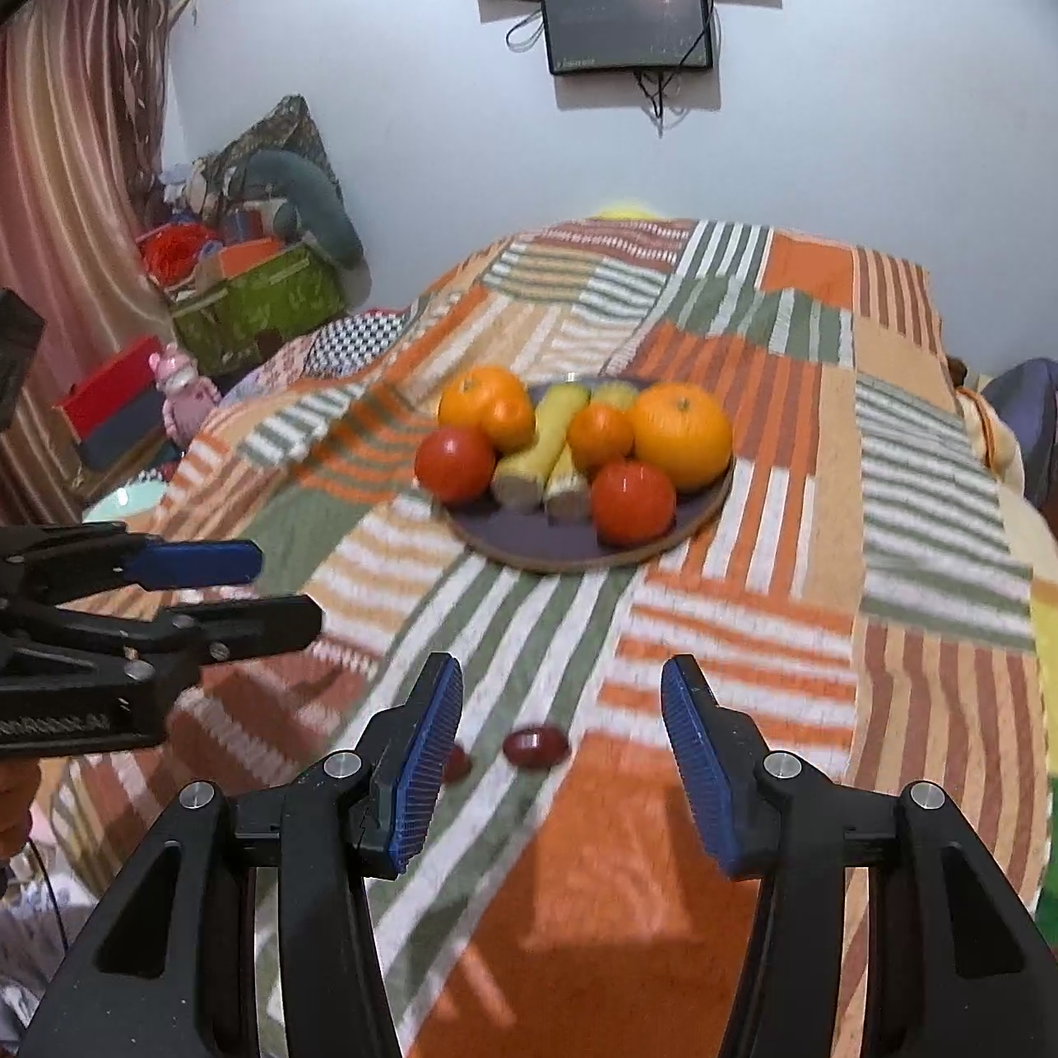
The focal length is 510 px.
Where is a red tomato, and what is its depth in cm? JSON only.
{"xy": [456, 458], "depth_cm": 29.1}
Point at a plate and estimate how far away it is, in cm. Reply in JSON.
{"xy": [520, 540], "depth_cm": 29.5}
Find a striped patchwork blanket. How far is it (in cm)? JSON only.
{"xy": [867, 599], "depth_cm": 23.3}
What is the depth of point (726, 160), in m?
0.95
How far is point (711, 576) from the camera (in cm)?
25.4
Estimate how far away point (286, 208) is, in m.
1.14
